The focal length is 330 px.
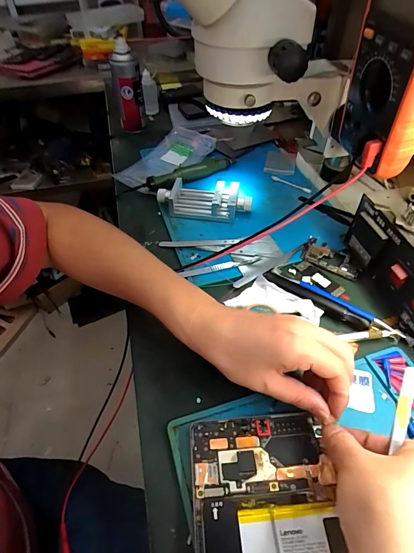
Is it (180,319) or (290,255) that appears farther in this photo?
(290,255)

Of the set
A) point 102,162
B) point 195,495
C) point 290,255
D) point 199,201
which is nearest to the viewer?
point 195,495

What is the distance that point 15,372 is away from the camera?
1134mm

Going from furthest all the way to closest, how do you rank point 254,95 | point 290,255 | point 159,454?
point 290,255
point 254,95
point 159,454

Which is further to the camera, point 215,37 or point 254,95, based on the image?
point 254,95

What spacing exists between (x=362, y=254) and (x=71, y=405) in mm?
1033

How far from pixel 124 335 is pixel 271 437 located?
1003 mm

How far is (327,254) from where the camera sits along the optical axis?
0.440 metres

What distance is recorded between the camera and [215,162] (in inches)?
21.98

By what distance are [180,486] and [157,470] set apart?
23 mm

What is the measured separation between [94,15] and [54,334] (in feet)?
3.356

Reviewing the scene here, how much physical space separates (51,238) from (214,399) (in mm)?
234

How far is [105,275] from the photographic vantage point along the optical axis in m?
0.342

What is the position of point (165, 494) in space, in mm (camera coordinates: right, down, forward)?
(-33, 174, 266)

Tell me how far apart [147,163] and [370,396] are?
498 millimetres

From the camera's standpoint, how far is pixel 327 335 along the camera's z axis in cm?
27.6

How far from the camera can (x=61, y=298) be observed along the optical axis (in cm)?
128.6

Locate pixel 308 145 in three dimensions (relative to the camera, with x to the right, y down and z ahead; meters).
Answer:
(0.183, -0.235, 0.597)

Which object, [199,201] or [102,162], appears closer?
[199,201]

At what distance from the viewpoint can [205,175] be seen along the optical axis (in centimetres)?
55.5

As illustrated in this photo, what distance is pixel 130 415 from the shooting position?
1018 millimetres

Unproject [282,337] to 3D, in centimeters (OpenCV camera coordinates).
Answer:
(5.9, 4.7, 25.8)

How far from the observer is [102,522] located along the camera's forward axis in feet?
1.404
